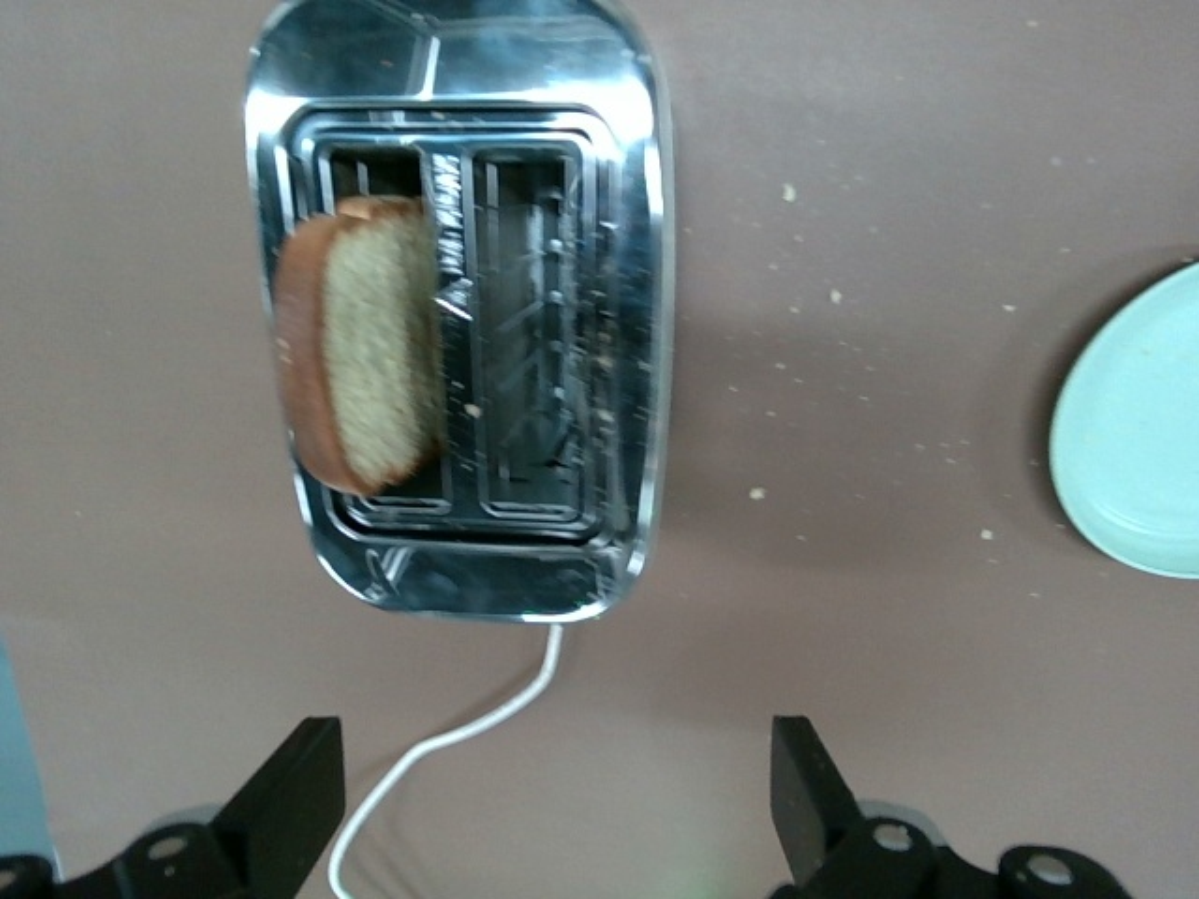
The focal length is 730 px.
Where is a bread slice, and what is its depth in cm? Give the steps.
Pixel: (356, 276)
Opposite edges: (349, 199), (366, 495)
Span in the image = sqrt((366 - 349)^2 + (495 - 199)^2) = 296 px
Actual span: about 10.5 cm
Distance = focal length * actual span / span in the image = 730 * 10.5 / 296 = 25.9 cm
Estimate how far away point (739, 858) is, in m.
0.584
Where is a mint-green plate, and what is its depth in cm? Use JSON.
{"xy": [1126, 420], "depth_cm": 42.6}
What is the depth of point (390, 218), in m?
0.261
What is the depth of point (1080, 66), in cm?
37.4
